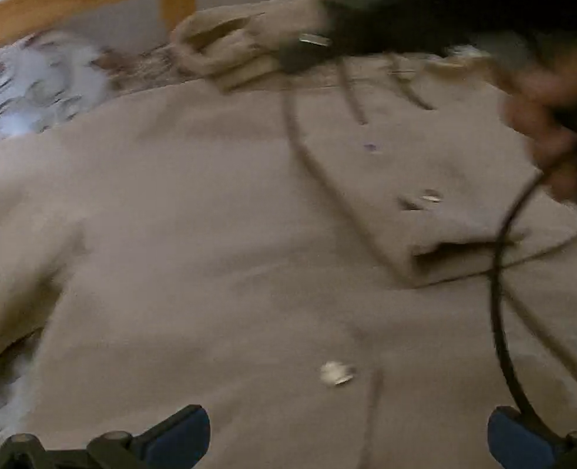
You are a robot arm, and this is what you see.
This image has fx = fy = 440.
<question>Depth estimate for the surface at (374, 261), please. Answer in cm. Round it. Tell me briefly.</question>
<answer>The depth of the surface at (374, 261) is 28 centimeters.</answer>
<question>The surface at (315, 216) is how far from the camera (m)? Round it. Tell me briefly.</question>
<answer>In camera coordinates, the surface at (315, 216) has a depth of 0.31 meters.</answer>
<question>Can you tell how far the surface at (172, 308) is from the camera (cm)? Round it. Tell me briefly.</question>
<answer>The surface at (172, 308) lies at roughly 24 centimeters from the camera.</answer>
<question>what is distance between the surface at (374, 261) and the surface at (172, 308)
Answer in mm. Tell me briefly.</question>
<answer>The distance of the surface at (374, 261) from the surface at (172, 308) is about 127 millimeters.</answer>
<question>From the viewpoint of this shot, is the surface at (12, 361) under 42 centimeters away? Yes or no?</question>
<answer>Yes.</answer>
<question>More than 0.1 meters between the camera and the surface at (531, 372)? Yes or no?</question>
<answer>Yes.</answer>
